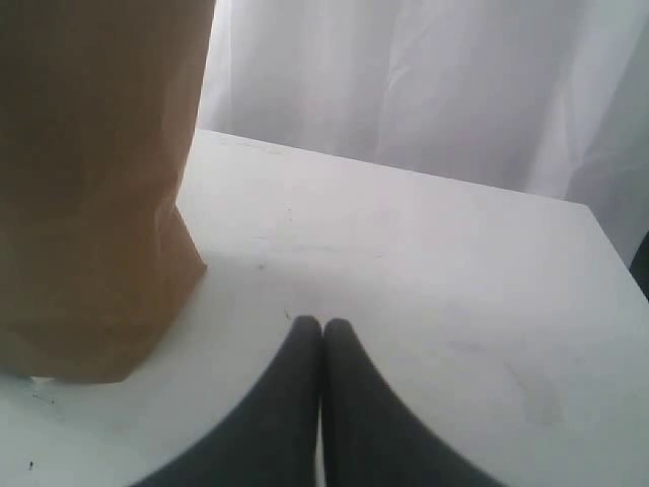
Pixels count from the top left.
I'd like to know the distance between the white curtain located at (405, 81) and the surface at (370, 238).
approximately 31.2 centimetres
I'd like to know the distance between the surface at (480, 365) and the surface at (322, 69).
approximately 52.2 centimetres
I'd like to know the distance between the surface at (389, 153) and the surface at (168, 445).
approximately 59.9 centimetres
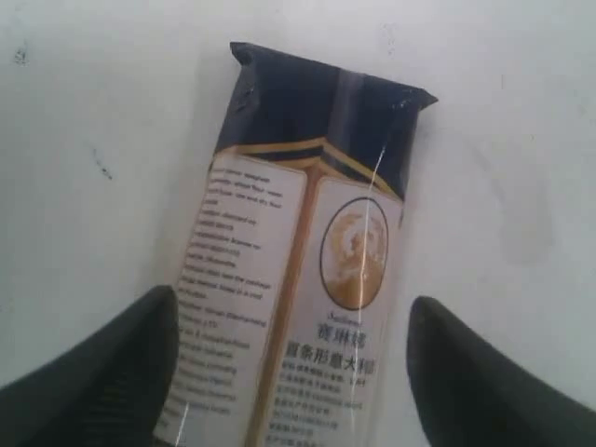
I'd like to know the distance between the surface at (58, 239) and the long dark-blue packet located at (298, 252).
approximately 10.9 centimetres
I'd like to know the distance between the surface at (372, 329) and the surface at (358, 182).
approximately 6.2 centimetres
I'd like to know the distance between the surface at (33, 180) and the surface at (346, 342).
approximately 15.8 centimetres
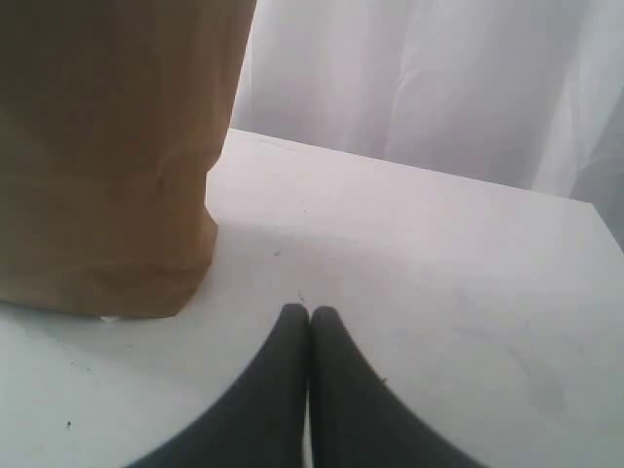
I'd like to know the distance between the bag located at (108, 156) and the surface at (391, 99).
approximately 57.1 centimetres
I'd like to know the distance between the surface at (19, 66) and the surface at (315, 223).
approximately 35.2 centimetres
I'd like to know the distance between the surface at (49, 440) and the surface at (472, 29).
approximately 69.7 centimetres
